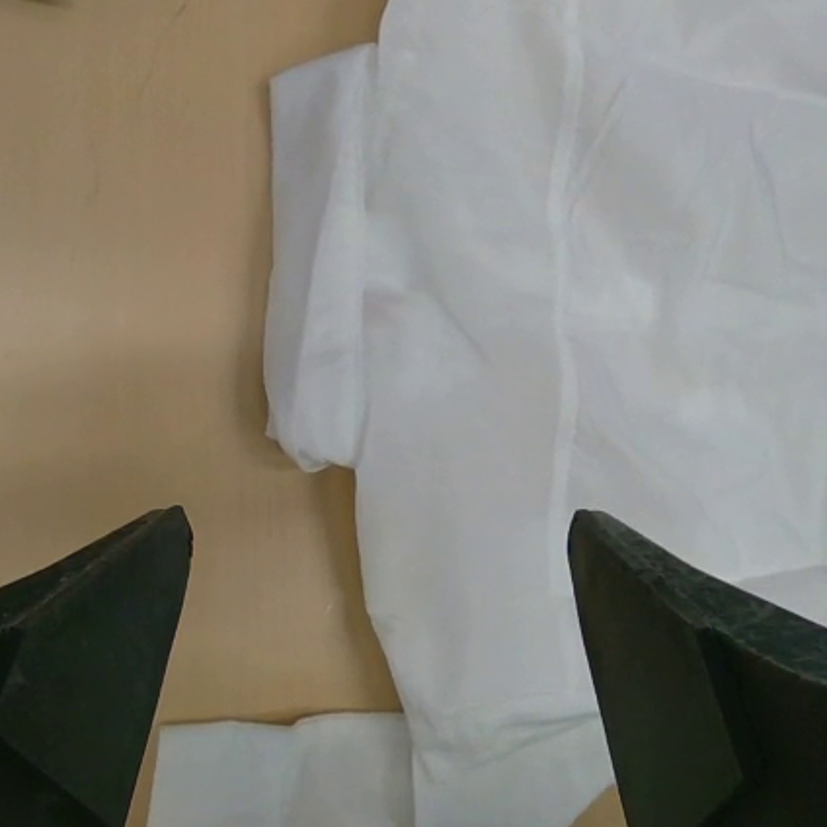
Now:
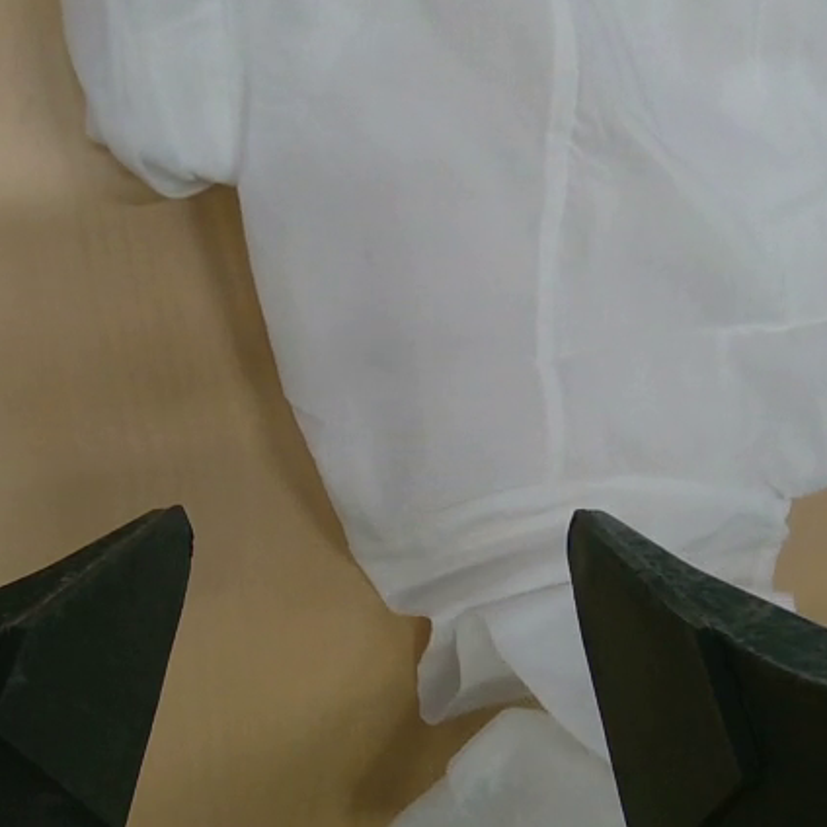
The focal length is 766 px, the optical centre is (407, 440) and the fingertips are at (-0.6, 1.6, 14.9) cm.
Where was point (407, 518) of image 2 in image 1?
[455, 709]
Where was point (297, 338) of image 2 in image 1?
[381, 568]
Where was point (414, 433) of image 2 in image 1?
[462, 645]
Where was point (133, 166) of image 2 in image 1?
[293, 455]
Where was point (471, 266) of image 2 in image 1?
[502, 524]
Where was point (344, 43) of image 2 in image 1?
[427, 379]
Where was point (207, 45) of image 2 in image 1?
[344, 381]
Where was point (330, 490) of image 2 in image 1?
[397, 681]
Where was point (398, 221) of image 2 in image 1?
[455, 493]
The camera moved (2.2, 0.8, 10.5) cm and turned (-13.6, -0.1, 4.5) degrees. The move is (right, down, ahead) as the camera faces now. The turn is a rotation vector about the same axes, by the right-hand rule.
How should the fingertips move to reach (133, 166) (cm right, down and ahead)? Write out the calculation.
Match in image 1: (293, 455)
Lens distortion: small
Without the rotation = (293, 455) rotated by (13.6, 0.1, -4.5) degrees = (286, 280)
Shift in x = 286 - 133 = 153 px
Pixels from centre = 286 - 407 = -121 px
Depth = (focal length * move right - pixels from centre * move ahead) / shift = (766 * 2.2 - (-121) * 10.5) / 153 = (1685.2 - (-1270.5)) / 153 = 2955.7 / 153 = 19.3 cm
Right of the camera = (x - centre x) * depth / focal length = (133 - 407) * 19.3 / 766 = -6.9 cm
Down from the camera = (y - centre y) * depth / focal length = (166 - 440) * 19.3 / 766 = -6.9 cm
Offset = (right, down, depth) - fingertips = (-6.9, -6.9, 19.3) - (-0.6, 1.6, 14.9) = (-6.3, -8.5, 4.4) cm
Is that point where the fingertips would close? no
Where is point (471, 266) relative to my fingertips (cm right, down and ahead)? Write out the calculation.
Match in image 1: (502, 524)
Lens distortion: small
Without the rotation = (502, 524) rotated by (13.6, 0.1, -4.5) degrees = (503, 334)
Shift in y = 334 - 266 = 68 px
Pixels from centre = 334 - 440 = -106 px
Depth = (focal length * move down - pixels from centre * move ahead) / shift = (766 * 0.8 - (-106) * 10.5) / 68 = (612.8 - (-1113)) / 68 = 1725.8 / 68 = 25.4 cm
Right of the camera = (x - centre x) * depth / focal length = (471 - 407) * 25.4 / 766 = 2.1 cm
Down from the camera = (y - centre y) * depth / focal length = (266 - 440) * 25.4 / 766 = -5.8 cm
Offset = (right, down, depth) - fingertips = (2.1, -5.8, 25.4) - (-0.6, 1.6, 14.9) = (2.7, -7.4, 10.5) cm
Is that point where the fingertips would close? no
